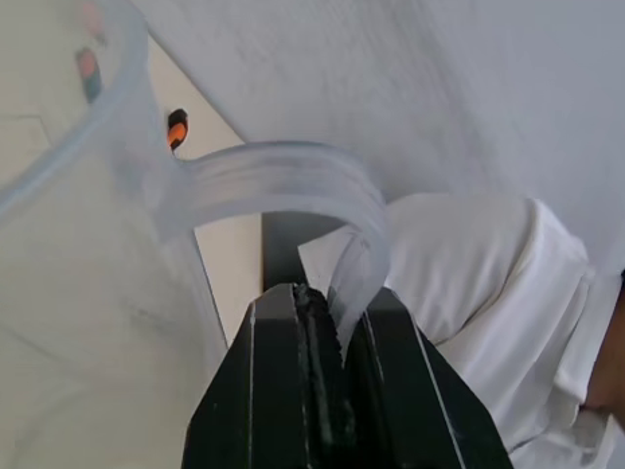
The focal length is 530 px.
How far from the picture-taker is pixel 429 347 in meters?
0.071

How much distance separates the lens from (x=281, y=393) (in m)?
0.061

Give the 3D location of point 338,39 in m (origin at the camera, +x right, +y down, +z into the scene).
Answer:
(0.028, -0.215, 0.587)

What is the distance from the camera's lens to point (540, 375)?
586 mm

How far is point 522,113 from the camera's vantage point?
2.270 feet

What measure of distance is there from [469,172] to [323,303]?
72.6 cm

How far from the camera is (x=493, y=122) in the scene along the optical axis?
0.700m

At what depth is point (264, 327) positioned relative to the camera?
7.0 centimetres

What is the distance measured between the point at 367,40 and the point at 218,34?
0.165 m

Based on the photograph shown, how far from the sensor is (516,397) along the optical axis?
0.588m

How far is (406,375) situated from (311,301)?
20 millimetres

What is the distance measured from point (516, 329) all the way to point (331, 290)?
21.56 inches

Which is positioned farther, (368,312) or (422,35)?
(422,35)

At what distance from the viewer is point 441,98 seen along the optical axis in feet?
2.174

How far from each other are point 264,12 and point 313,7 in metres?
0.053

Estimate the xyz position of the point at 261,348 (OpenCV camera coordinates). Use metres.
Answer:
(-0.007, 0.015, 0.066)

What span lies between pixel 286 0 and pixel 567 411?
542mm

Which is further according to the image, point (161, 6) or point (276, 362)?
point (161, 6)

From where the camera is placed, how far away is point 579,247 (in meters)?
0.642

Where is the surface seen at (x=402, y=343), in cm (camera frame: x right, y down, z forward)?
(1.2, 1.4, 7.0)

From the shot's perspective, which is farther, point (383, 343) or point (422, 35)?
point (422, 35)
